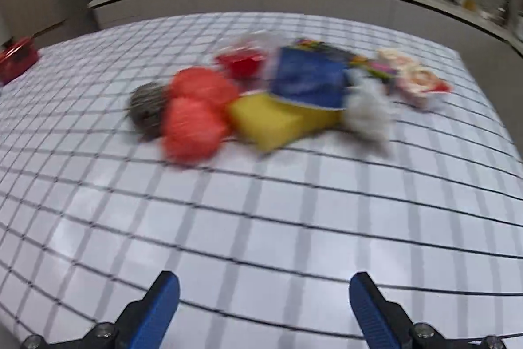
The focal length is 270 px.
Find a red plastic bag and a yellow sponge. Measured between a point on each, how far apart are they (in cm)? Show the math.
Red plastic bag: at (193, 130), depth ≈ 21.5 cm
Yellow sponge: at (272, 124), depth ≈ 22.3 cm
Offset across the image ≈ 6.6 cm
Depth offset = 22.3 - 21.5 = 0.8 cm
Distance = sqrt(offset across the image^2 + depth offset^2) = sqrt(6.6^2 + 0.8^2) = 6.6 cm
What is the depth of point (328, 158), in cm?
23.4
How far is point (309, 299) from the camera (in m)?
0.168
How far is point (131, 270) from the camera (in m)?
0.182
